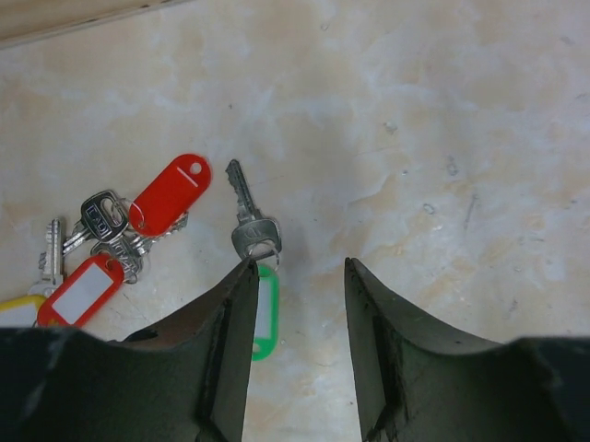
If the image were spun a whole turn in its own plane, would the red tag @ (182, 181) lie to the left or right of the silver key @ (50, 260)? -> right
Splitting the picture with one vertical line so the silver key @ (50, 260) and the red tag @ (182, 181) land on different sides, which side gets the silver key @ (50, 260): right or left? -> left
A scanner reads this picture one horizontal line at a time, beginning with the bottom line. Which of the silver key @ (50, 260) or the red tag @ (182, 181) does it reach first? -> the silver key
